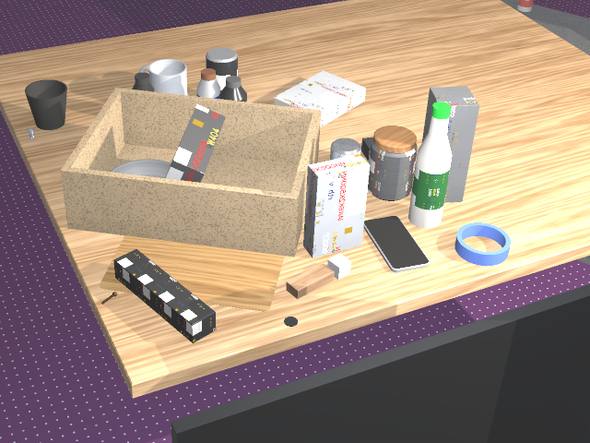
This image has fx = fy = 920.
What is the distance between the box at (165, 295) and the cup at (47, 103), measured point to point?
2.0 ft
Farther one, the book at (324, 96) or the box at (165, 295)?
The book
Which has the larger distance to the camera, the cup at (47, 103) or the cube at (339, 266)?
The cup
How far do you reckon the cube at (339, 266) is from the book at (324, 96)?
1.9 ft
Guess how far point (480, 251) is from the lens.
5.1 ft
